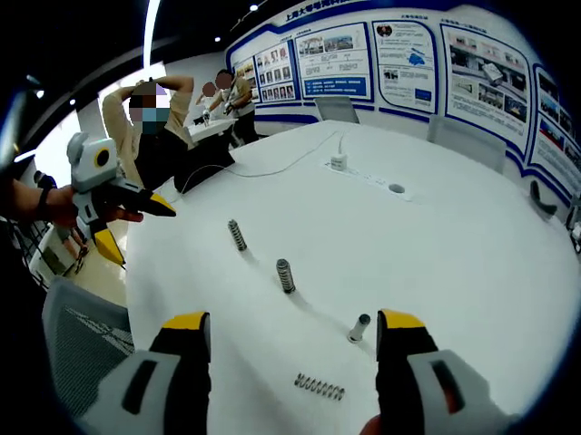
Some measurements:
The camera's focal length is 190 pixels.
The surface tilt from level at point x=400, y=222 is 0°.
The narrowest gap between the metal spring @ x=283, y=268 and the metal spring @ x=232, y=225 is 4.0 inches.
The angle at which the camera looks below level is 38°.
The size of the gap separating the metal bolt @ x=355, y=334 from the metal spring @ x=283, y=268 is 3.5 inches.
